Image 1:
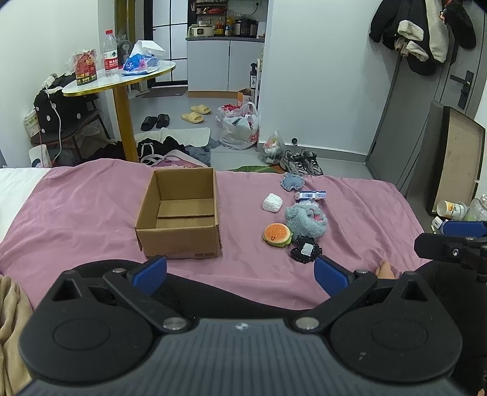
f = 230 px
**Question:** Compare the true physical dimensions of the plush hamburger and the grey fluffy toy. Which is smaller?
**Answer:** the plush hamburger

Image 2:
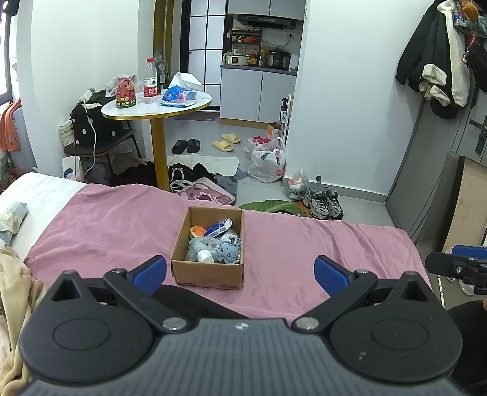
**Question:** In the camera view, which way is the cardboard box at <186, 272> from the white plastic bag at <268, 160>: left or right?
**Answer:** left

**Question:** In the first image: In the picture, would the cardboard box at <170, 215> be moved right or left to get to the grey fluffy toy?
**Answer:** right

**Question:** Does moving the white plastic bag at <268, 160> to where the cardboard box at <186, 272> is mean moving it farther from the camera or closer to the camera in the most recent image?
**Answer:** closer

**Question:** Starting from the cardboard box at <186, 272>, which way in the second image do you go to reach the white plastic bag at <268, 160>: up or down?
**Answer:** up

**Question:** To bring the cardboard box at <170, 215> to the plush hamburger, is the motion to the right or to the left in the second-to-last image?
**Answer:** right

